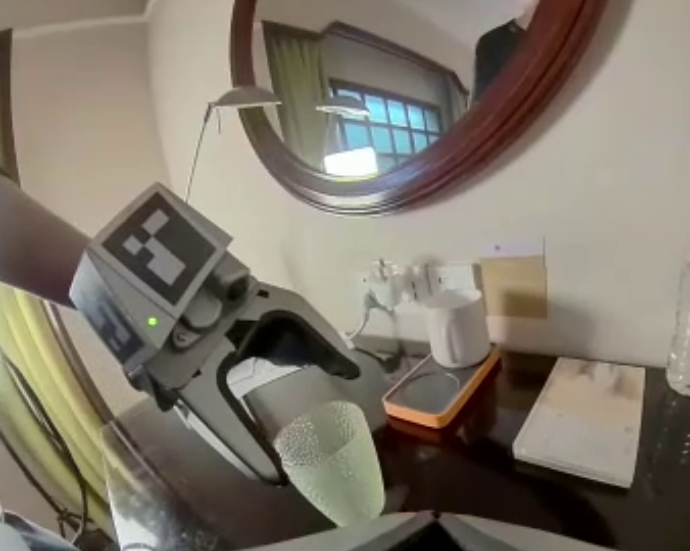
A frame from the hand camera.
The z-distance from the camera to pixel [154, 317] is 163 mm.
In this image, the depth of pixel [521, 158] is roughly 358 mm.
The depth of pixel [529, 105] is 313 mm.
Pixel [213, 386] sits 189 mm from the camera.
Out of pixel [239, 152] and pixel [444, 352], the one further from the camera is pixel [239, 152].
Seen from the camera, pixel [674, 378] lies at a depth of 205 mm.
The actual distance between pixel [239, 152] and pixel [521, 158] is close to 750 mm.
